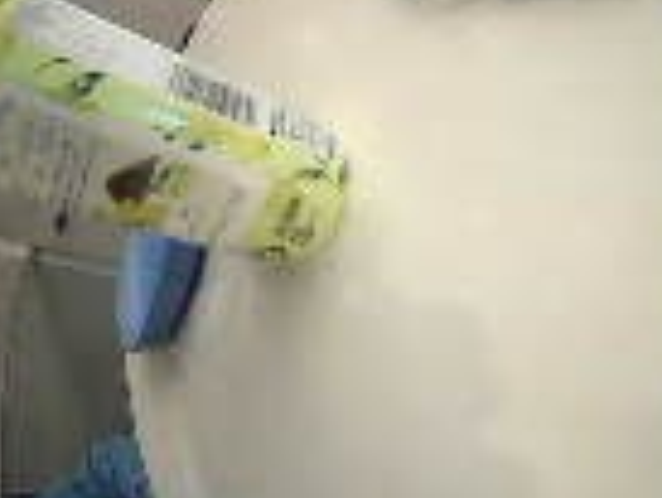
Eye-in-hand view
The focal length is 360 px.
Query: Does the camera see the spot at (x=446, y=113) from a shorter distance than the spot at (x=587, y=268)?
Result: No
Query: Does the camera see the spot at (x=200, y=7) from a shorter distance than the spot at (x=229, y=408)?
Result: No
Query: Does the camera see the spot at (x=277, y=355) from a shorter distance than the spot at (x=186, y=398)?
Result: Yes
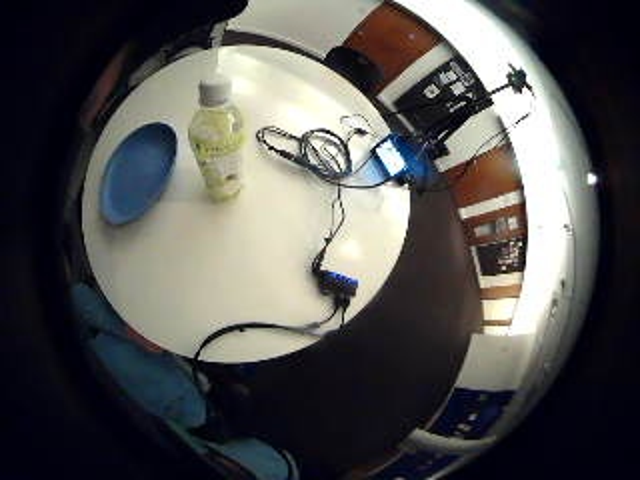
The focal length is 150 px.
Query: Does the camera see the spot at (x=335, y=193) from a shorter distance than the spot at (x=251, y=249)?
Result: No
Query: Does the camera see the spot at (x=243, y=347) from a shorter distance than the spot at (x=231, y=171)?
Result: No
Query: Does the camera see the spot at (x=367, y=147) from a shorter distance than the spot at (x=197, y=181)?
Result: No
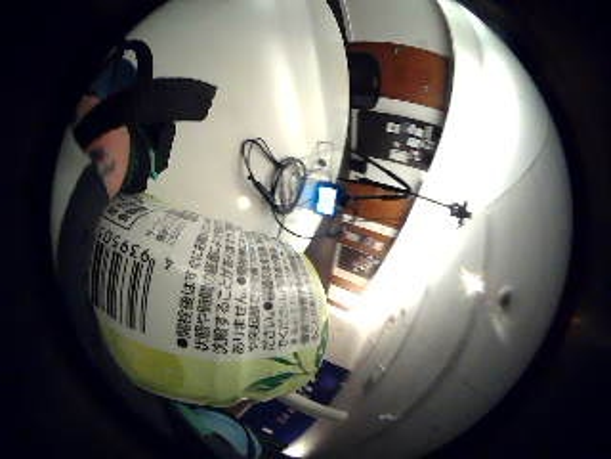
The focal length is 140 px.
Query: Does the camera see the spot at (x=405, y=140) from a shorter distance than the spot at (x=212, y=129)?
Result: No
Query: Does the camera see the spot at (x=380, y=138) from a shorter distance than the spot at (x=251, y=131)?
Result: No
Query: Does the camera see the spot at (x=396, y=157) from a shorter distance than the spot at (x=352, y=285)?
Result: Yes
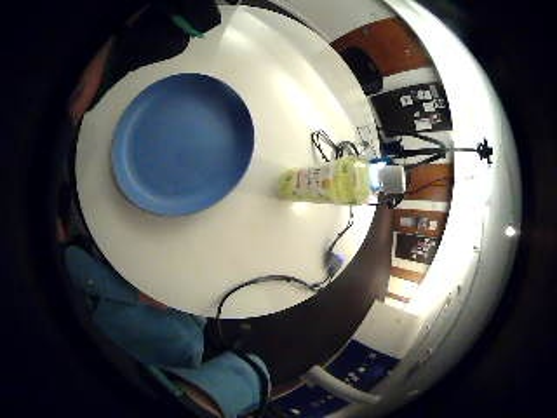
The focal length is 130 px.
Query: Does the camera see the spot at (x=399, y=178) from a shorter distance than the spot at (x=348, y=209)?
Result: Yes
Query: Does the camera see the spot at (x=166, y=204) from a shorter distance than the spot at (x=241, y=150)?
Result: Yes
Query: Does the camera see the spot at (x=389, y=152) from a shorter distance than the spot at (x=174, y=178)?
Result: No
